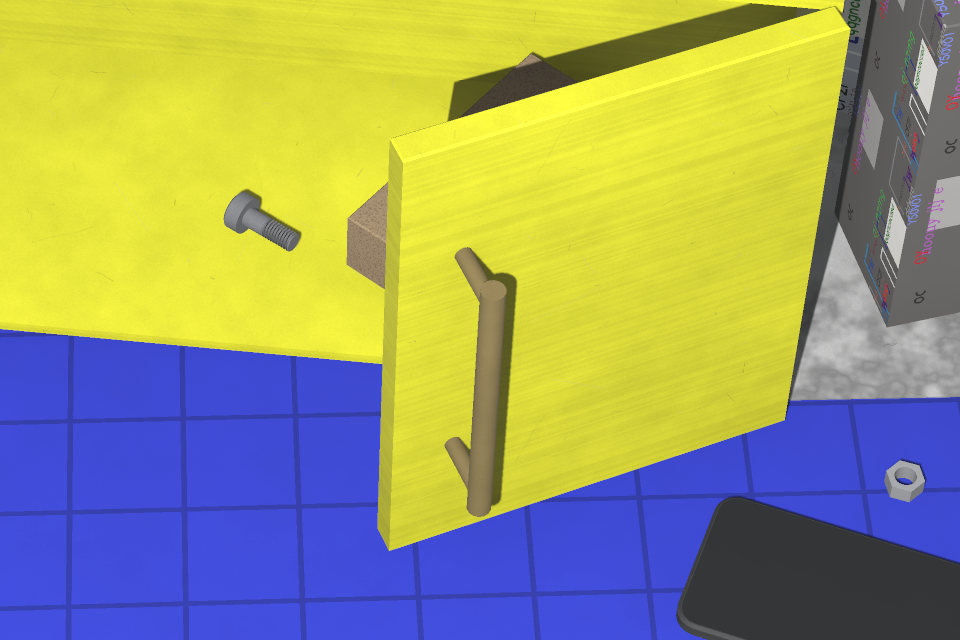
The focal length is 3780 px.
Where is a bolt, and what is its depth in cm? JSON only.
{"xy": [258, 222], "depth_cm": 181.9}
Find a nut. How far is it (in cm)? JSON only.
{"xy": [906, 473], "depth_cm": 175.9}
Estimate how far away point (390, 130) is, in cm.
187.8
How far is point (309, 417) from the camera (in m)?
1.77
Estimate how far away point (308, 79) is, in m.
1.90
